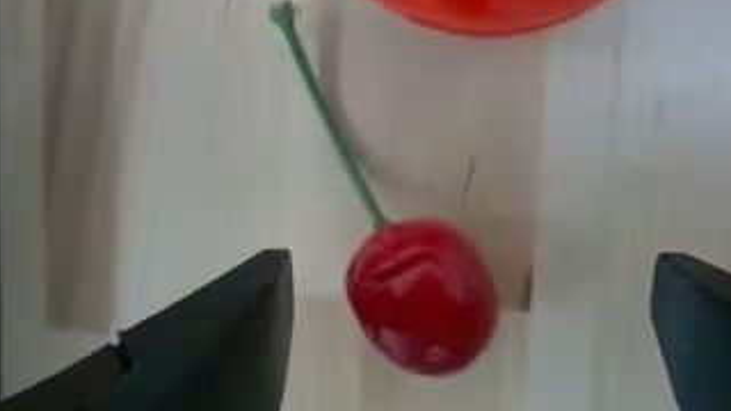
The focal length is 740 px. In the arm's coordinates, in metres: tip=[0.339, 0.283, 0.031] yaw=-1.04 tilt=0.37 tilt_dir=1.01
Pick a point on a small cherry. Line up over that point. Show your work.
Small cherry: pixel (421, 297)
Going straight down, the gripper lands at: (477, 280)
Gap right in the picture ≈ -0.008 m
Gap up in the picture ≈ -0.002 m
Picture right, in the arm's axes = (cos(yaw), sin(yaw)) = (cos(-1.04), sin(-1.04)) = (0.506, -0.862)
Picture up, in the arm's axes = (-sin(yaw), cos(yaw)) = (0.862, 0.506)
Move = gap right × picture right + gap up × picture up = -0.008 × (0.506, -0.862) + (-0.002) × (0.862, 0.506) = (-0.006, 0.006) m
Target = tip + move = (0.339, 0.283) + (-0.006, 0.006) = (0.333, 0.289) m
Distance to move = √((-0.006)² + 0.006²) = 0.008 m
Lined up before moving (within 0.02 m)? 0.008 < 0.02, so yes
